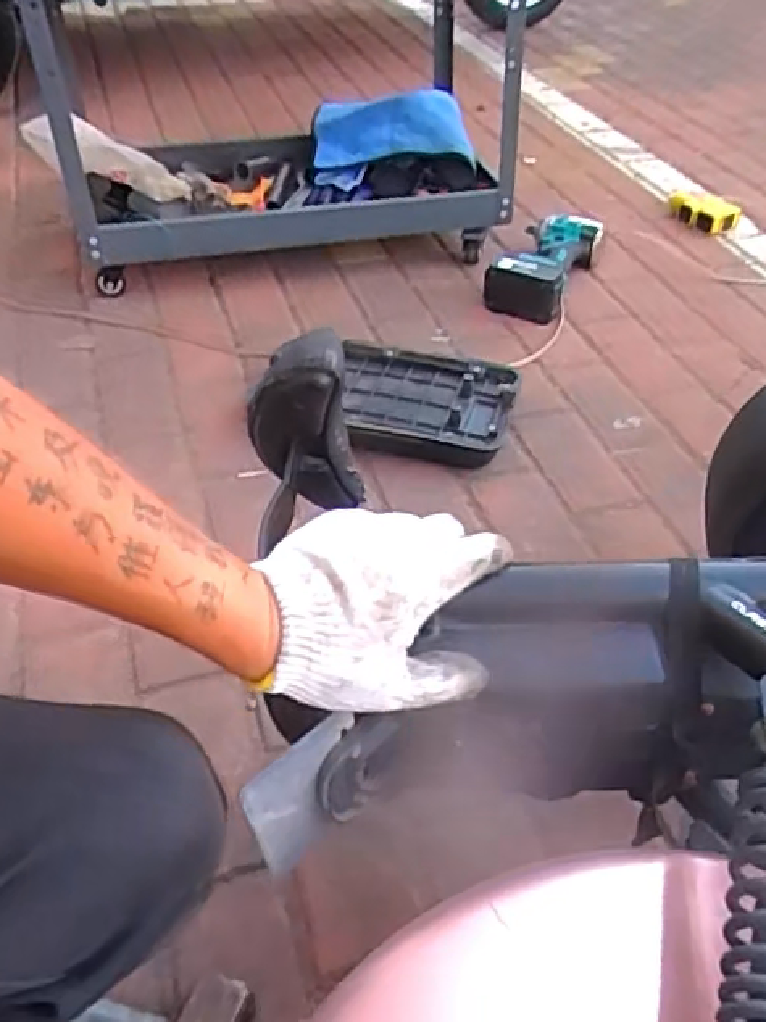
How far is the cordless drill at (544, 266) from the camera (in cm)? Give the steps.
Opposite edges: (580, 215), (510, 316)
Actual size ≈ 19.8 cm
Size in the image = √((580 - 510)² + (316 - 215)²) = 123 px
Focal length ≈ 900 px
Distance from the camera = focal length · actual size / size in the image = 900 · 19.8 / 123 = 144.9 cm
